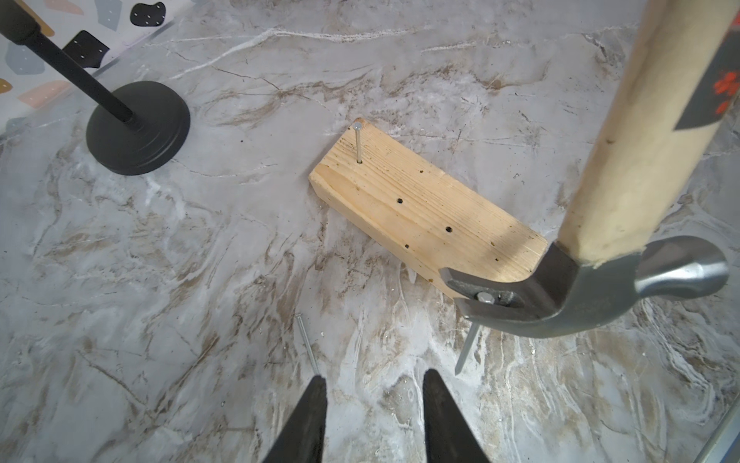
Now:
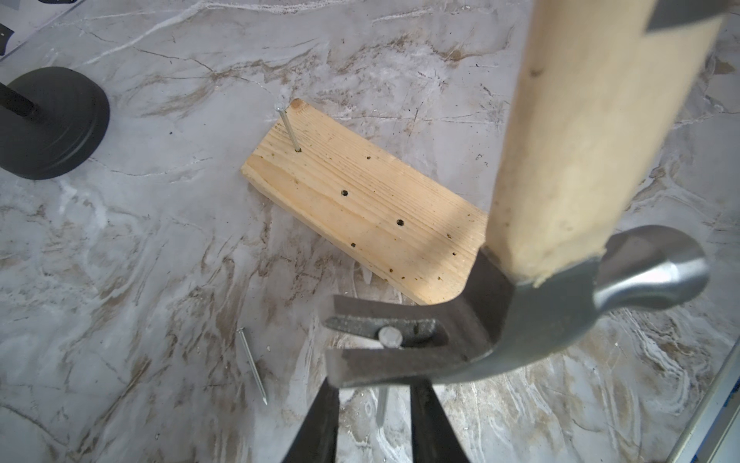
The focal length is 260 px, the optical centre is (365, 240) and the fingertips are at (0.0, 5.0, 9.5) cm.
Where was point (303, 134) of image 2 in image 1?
[364, 148]
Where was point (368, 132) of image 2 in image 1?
[415, 148]
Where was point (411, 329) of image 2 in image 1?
[497, 296]
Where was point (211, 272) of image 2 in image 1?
[274, 263]
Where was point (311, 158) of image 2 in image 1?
[371, 169]
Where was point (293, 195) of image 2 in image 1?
[354, 200]
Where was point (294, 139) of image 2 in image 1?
[357, 152]
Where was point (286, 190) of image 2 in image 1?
[349, 195]
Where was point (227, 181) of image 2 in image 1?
[290, 185]
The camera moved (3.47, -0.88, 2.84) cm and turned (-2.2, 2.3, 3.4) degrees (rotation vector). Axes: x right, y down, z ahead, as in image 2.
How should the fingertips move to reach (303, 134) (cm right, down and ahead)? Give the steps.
Same point in image 1: (364, 148)
Lens distortion: small
Without the rotation = (364, 148) rotated by (2.2, -2.3, -3.4) degrees = (348, 137)
Shift in x = 348 - 303 = 45 px
Pixels from centre = 348 - 365 = -17 px
Depth = (focal length * move right - pixels from centre * move ahead) / shift = (260 * 3.47 - (-17) * 2.84) / 45 = (902.2 - (-48.28)) / 45 = 950.48 / 45 = 21.1 cm
Right of the camera ≈ -5.0 cm
Down from the camera ≈ -8.1 cm
Offset = (right, down, depth) - fingertips = (-5.0, -8.1, 21.1) - (0.0, 5.0, 9.5) = (-5.0, -13.1, 11.6) cm
Would the fingertips close on that exact spot? no
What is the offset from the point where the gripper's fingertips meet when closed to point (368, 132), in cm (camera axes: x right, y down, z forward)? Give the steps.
Same point in image 1: (415, 148)
Lens distortion: small
Without the rotation = (415, 148) rotated by (2.2, -2.3, -3.4) degrees = (399, 135)
Shift in x = 399 - 368 = 31 px
Pixels from centre = 399 - 365 = 34 px
Depth = (focal length * move right - pixels from centre * move ahead) / shift = (260 * 3.47 - 34 * 2.84) / 31 = (902.2 - 96.56) / 31 = 805.64 / 31 = 26.0 cm
Right of the camera ≈ 0.3 cm
Down from the camera ≈ -10.2 cm
Offset = (right, down, depth) - fingertips = (0.3, -10.2, 26.0) - (0.0, 5.0, 9.5) = (0.3, -15.2, 16.5) cm
Would the fingertips close on that exact spot? no
